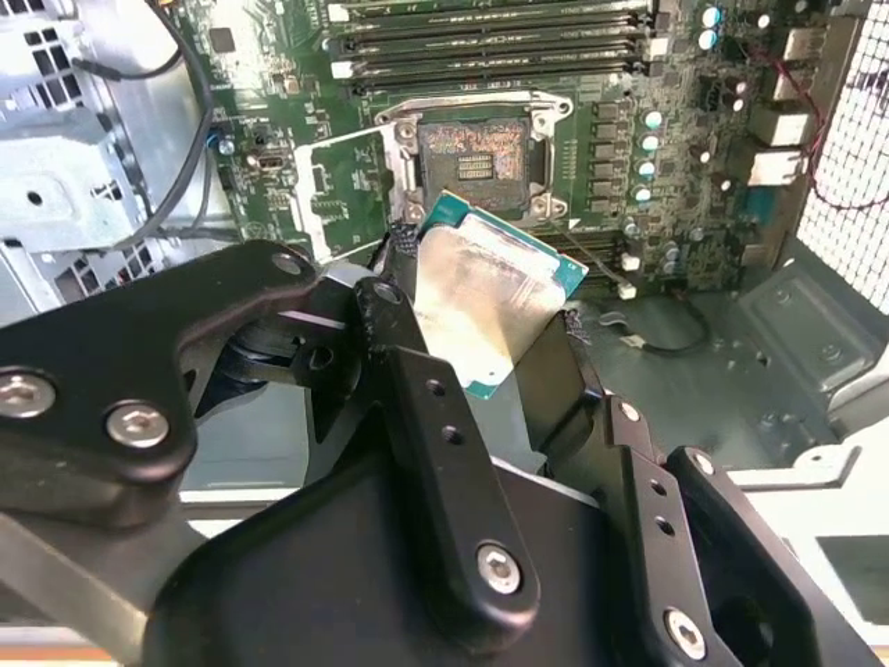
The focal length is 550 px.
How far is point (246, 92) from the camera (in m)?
0.282
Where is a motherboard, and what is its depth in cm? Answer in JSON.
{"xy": [634, 131], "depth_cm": 28.9}
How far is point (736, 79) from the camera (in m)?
0.267
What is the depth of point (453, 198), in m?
0.135
